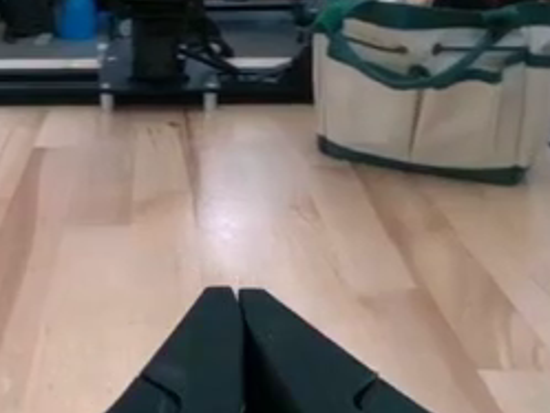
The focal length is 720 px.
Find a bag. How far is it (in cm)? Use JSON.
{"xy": [445, 82], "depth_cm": 53.0}
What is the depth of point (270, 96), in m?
0.759
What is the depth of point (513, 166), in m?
0.569
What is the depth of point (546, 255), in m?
0.478
